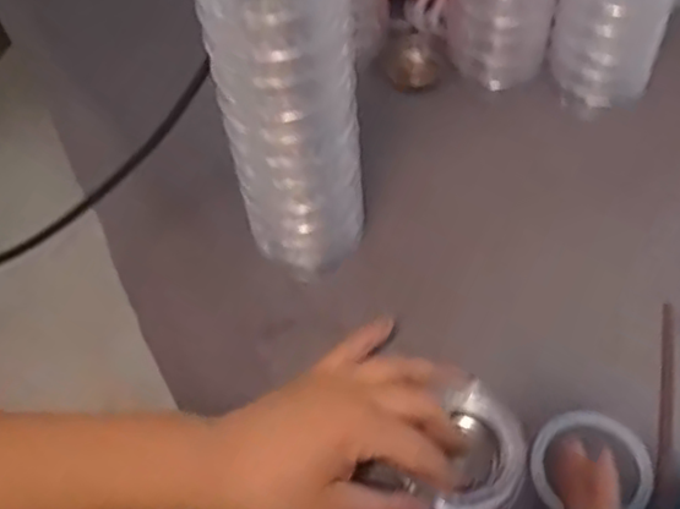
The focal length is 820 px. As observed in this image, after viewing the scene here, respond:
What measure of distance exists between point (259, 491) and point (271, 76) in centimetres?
18.5

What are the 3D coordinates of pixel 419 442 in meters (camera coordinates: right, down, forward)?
(0.038, 0.088, 0.393)

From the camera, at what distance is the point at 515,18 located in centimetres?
52.2

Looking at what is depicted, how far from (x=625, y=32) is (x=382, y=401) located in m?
0.292

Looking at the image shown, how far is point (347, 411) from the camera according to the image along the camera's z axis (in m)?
0.381

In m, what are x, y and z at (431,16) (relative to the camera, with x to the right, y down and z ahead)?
(0.066, -0.171, 0.575)

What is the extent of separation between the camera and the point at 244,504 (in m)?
0.363

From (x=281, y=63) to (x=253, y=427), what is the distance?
165 millimetres

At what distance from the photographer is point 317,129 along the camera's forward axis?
39.9cm

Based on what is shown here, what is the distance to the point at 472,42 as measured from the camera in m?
0.552

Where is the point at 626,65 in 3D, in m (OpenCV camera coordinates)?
(0.190, -0.126, 0.536)

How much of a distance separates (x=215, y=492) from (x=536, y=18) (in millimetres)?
356

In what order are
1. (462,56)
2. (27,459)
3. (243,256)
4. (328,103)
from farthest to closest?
(462,56) > (243,256) > (328,103) > (27,459)

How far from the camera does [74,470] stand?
0.351m

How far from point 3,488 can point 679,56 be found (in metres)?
0.520

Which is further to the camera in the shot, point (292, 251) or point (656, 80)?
point (656, 80)

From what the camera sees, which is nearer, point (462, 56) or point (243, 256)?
point (243, 256)

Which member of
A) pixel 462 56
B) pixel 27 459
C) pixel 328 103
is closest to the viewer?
pixel 27 459

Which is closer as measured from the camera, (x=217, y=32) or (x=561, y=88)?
(x=217, y=32)

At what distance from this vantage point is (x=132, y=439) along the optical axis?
0.362 metres

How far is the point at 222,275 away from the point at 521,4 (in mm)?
255

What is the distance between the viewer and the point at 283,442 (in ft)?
1.212

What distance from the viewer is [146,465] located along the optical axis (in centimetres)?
36.0
